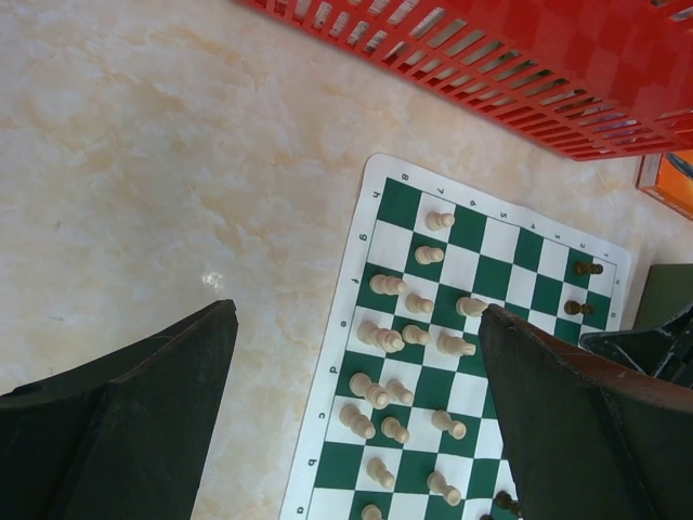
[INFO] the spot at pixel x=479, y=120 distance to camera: 0.40m.
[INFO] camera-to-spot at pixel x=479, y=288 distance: 0.40m.
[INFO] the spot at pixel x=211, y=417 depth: 0.13m.
